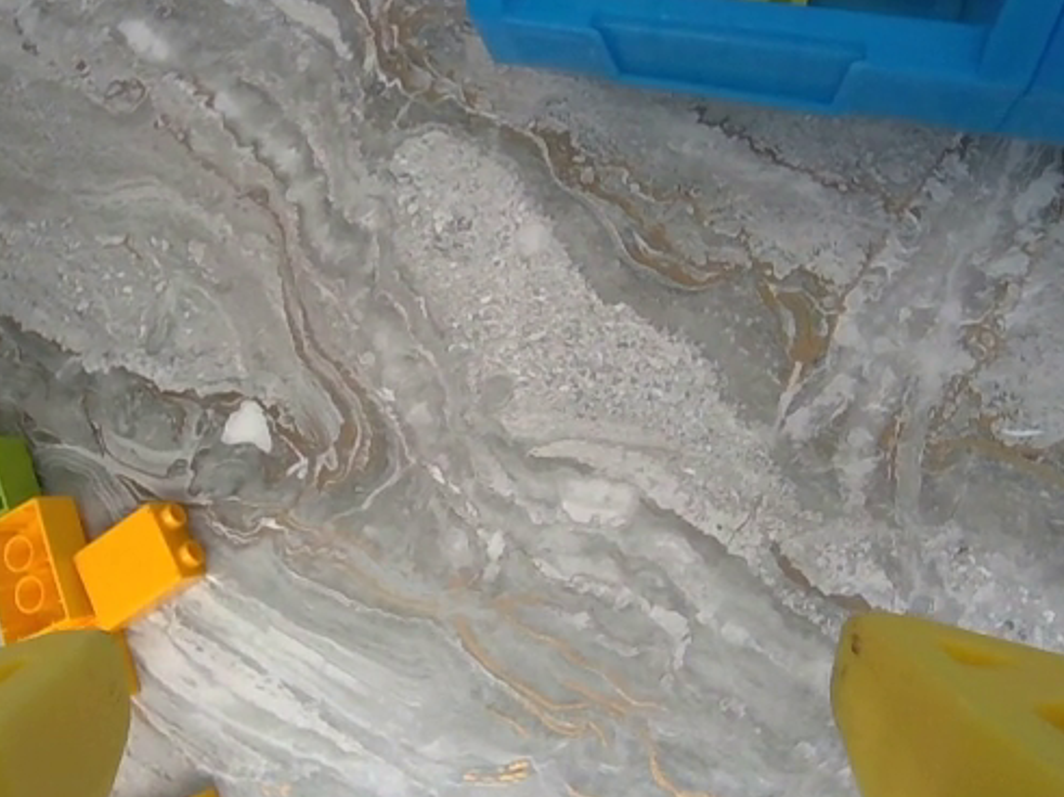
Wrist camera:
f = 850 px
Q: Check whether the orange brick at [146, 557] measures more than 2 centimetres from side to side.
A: yes
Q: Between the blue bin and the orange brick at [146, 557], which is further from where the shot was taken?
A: the orange brick
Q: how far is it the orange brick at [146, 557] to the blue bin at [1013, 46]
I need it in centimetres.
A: 30.7 centimetres
